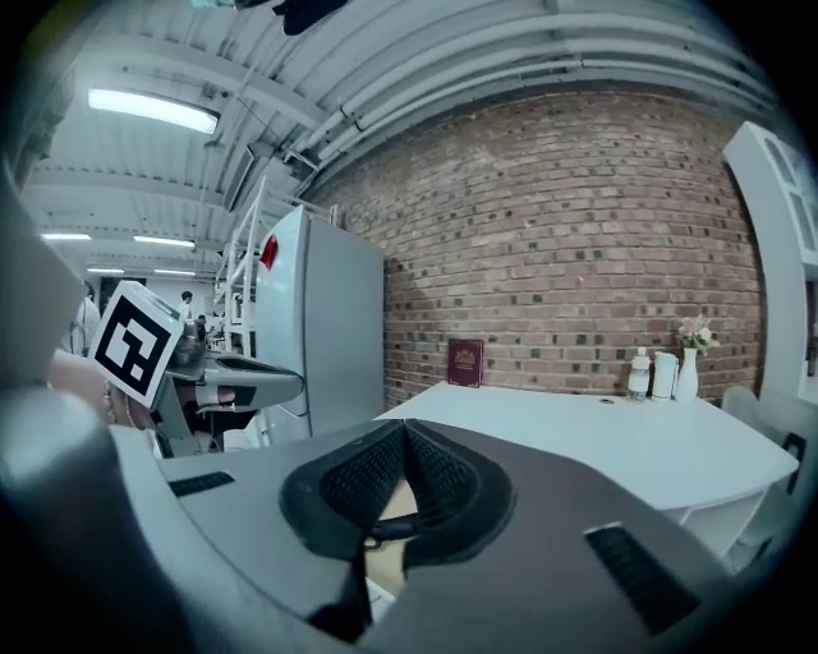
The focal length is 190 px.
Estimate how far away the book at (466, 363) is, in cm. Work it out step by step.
Actual size ≈ 15.5 cm
Opposite edges: (447, 362), (481, 364)
Size in pixels = sqrt((481 - 447)^2 + (364 - 362)^2) = 34 px
Depth = focal length * actual size / size in pixels = 190 * 15.5 / 34 = 86.6 cm
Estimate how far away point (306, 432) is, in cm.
69.2
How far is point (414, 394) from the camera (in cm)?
108.6
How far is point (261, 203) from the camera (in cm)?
90.9
